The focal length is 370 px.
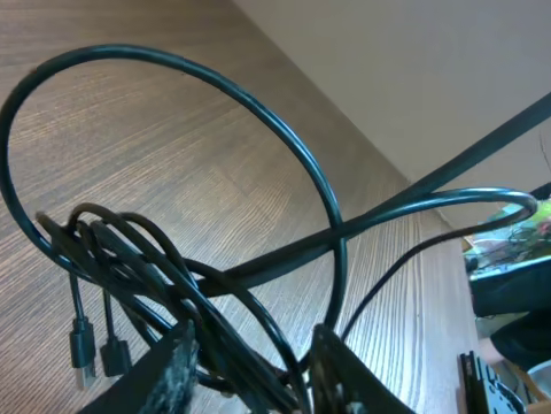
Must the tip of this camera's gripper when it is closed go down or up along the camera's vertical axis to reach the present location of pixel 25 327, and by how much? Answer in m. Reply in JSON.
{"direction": "down", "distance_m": 0.038}

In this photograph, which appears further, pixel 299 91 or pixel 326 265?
pixel 299 91

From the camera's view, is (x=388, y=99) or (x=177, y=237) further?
(x=388, y=99)

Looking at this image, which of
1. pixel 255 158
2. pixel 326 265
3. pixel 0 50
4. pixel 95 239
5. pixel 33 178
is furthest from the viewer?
pixel 255 158

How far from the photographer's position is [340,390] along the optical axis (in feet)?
0.22

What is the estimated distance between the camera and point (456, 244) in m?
0.83

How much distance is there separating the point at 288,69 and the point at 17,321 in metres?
0.68

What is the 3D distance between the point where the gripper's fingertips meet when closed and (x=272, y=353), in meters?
0.25

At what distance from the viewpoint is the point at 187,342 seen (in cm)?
8.4

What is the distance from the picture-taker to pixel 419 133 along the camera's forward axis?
0.80m

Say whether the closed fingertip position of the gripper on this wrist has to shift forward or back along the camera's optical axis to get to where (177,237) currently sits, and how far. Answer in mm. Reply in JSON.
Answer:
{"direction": "forward", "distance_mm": 232}

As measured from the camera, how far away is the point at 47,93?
32.1cm

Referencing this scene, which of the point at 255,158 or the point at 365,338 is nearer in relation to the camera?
the point at 365,338

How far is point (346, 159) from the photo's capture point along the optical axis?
688mm

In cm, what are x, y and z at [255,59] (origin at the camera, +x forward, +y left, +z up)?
(67.8, 3.7, 26.9)

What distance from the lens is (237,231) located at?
0.38 metres

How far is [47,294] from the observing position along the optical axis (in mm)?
231

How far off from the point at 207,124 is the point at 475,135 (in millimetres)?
580

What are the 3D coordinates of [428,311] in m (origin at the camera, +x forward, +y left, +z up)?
(0.566, -0.229, -0.156)

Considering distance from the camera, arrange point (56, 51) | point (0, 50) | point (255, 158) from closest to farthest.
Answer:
point (0, 50) < point (56, 51) < point (255, 158)

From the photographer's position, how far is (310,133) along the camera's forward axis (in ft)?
2.12

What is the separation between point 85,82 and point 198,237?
193 millimetres

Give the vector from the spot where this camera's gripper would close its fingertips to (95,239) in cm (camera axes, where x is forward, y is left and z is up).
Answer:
(2.1, 5.2, 2.3)

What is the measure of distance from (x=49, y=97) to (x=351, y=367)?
0.35 meters

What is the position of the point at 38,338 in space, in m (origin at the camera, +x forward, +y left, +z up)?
(0.214, 0.142, -0.079)

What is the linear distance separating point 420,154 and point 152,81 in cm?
60.1

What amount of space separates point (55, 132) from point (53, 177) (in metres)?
0.05
